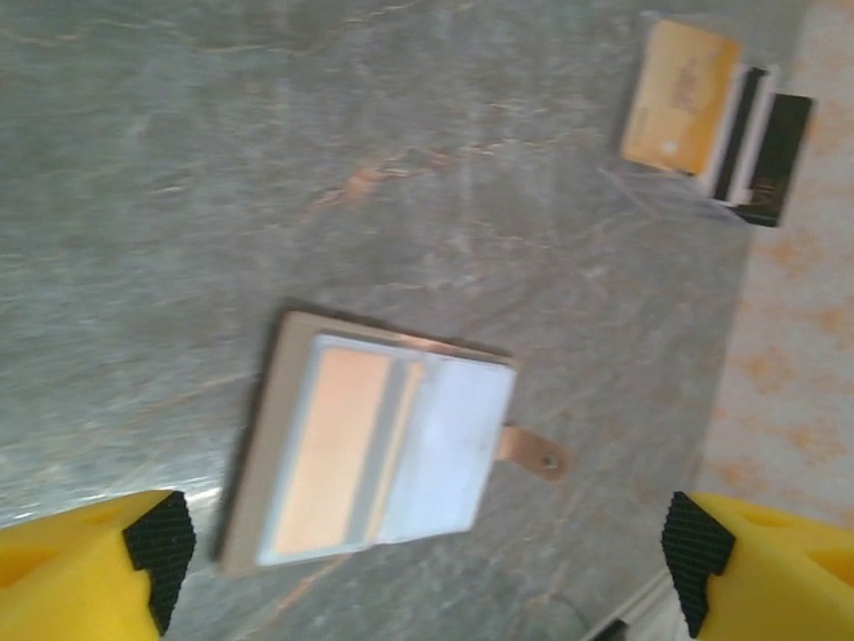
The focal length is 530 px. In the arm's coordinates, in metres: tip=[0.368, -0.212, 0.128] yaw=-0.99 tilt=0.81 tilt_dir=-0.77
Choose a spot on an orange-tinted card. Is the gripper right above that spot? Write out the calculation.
Orange-tinted card: at (334, 461)
Spot straight below the gripper: (179, 359)
Offset right in the image ≈ 0.051 m
Offset up in the image ≈ -0.057 m
Image right, in the arm's axes = (cos(yaw), sin(yaw)) = (cos(-0.99), sin(-0.99)) = (0.549, -0.836)
Image up, in the arm's axes = (-sin(yaw), cos(yaw)) = (0.836, 0.549)
Move = offset right × image right + offset up × image up = 0.051 × (0.549, -0.836) + (-0.057) × (0.836, 0.549) = (-0.020, -0.074) m
Target = tip + move = (0.368, -0.212) + (-0.020, -0.074) = (0.348, -0.286) m
Length of the move = √((-0.020)² + (-0.074)²) = 0.077 m
Lined up (within 0.02 m)? 0.077 ≥ 0.02, so no
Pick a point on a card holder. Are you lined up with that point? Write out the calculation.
Card holder: at (380, 454)
Spot straight below the gripper: (179, 359)
Offset right in the image ≈ 0.075 m
Offset up in the image ≈ -0.065 m
Image right, in the arm's axes = (cos(yaw), sin(yaw)) = (cos(-0.99), sin(-0.99)) = (0.549, -0.836)
Image up, in the arm's axes = (-sin(yaw), cos(yaw)) = (0.836, 0.549)
Move = offset right × image right + offset up × image up = 0.075 × (0.549, -0.836) + (-0.065) × (0.836, 0.549) = (-0.013, -0.098) m
Target = tip + move = (0.368, -0.212) + (-0.013, -0.098) = (0.355, -0.310) m
Length of the move = √((-0.013)² + (-0.098)²) = 0.099 m
Lined up (within 0.02 m)? 0.099 ≥ 0.02, so no
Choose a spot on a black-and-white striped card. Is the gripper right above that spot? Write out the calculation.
Black-and-white striped card: at (754, 140)
Spot straight below the gripper: (179, 359)
Offset right in the image ≈ 0.358 m
Offset up in the image ≈ 0.070 m
Image right, in the arm's axes = (cos(yaw), sin(yaw)) = (cos(-0.99), sin(-0.99)) = (0.549, -0.836)
Image up, in the arm's axes = (-sin(yaw), cos(yaw)) = (0.836, 0.549)
Move = offset right × image right + offset up × image up = 0.358 × (0.549, -0.836) + 0.070 × (0.836, 0.549) = (0.255, -0.261) m
Target = tip + move = (0.368, -0.212) + (0.255, -0.261) = (0.623, -0.473) m
Length of the move = √(0.255² + (-0.261)²) = 0.365 m
Lined up (within 0.02 m)? 0.365 ≥ 0.02, so no
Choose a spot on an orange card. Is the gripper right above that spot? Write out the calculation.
Orange card: at (678, 96)
Spot straight below the gripper: (179, 359)
Offset right in the image ≈ 0.307 m
Offset up in the image ≈ 0.096 m
Image right, in the arm's axes = (cos(yaw), sin(yaw)) = (cos(-0.99), sin(-0.99)) = (0.549, -0.836)
Image up, in the arm's axes = (-sin(yaw), cos(yaw)) = (0.836, 0.549)
Move = offset right × image right + offset up × image up = 0.307 × (0.549, -0.836) + 0.096 × (0.836, 0.549) = (0.249, -0.204) m
Target = tip + move = (0.368, -0.212) + (0.249, -0.204) = (0.617, -0.416) m
Length of the move = √(0.249² + (-0.204)²) = 0.322 m
Lined up (within 0.02 m)? 0.322 ≥ 0.02, so no
